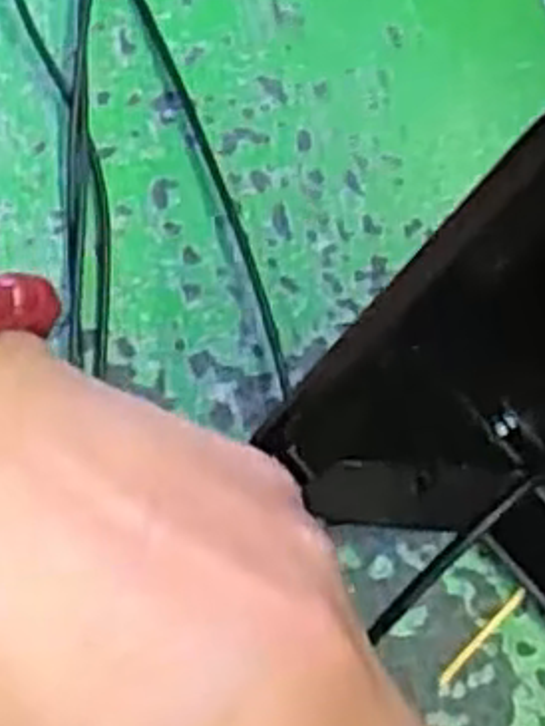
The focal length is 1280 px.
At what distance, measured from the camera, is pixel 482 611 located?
24.2 cm

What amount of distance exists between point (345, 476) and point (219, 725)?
2.73 inches

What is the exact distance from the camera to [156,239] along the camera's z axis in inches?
9.94

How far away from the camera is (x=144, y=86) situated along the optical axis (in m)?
0.259

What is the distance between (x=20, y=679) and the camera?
0.157 m

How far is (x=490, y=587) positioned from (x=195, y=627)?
94 mm

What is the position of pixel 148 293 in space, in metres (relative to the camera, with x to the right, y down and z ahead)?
(-0.024, -0.014, 0.251)

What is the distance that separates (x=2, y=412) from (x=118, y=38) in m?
0.115

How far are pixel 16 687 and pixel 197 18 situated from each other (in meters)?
0.154

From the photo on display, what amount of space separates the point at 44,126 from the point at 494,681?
0.136m

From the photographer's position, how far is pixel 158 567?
16.7 cm

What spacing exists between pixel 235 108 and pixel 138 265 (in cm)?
3.9

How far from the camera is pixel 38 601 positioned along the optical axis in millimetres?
160

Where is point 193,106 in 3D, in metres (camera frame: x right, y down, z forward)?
(-0.016, -0.052, 0.258)

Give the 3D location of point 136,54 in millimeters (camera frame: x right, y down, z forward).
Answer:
(-28, -64, 260)

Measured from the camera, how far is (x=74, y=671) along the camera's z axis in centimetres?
15.8

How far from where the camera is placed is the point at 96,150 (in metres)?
0.253

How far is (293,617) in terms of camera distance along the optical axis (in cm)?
17.0
